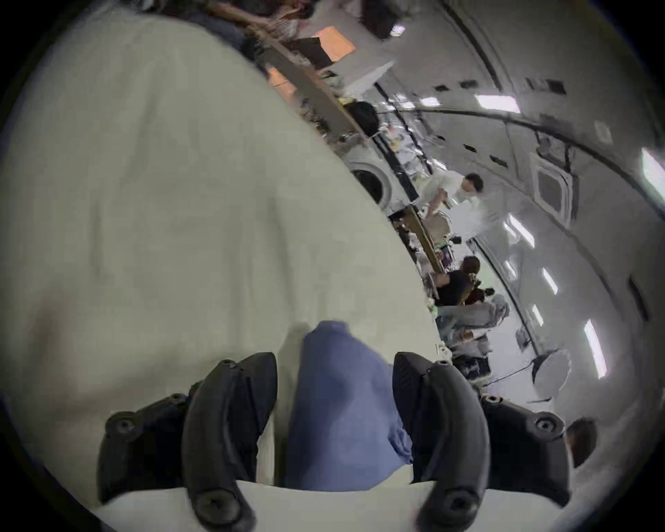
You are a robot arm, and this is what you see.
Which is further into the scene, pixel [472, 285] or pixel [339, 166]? Pixel [472, 285], by depth.
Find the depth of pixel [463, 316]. Somewhere near 1.30 meters.
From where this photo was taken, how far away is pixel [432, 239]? Somewhere near 1.60 meters.
